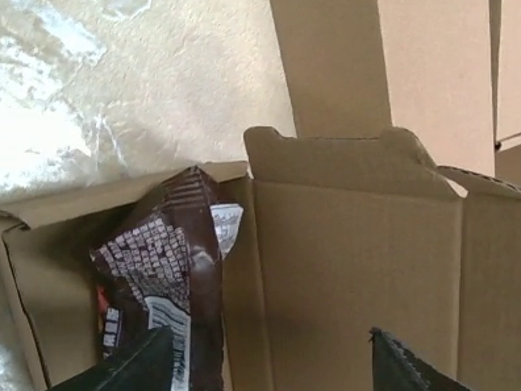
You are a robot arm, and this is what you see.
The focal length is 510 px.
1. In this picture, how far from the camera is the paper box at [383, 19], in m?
0.191
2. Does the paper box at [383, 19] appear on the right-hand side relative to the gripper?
Yes.
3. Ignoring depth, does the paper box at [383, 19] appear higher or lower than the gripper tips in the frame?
Higher.
